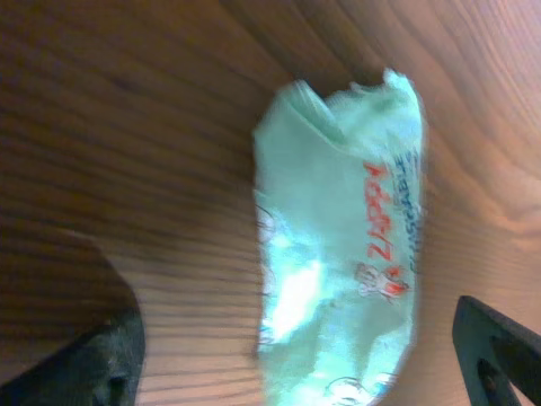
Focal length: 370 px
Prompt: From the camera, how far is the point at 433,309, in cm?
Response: Around 20.8 cm.

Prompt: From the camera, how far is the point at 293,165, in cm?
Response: Around 10.4 cm.

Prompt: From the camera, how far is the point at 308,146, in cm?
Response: Around 10.3 cm.

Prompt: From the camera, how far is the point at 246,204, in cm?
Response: Around 11.2 cm.

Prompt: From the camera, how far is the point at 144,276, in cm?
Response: Around 9.7 cm.

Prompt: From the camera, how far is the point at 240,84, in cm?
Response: Around 10.2 cm.

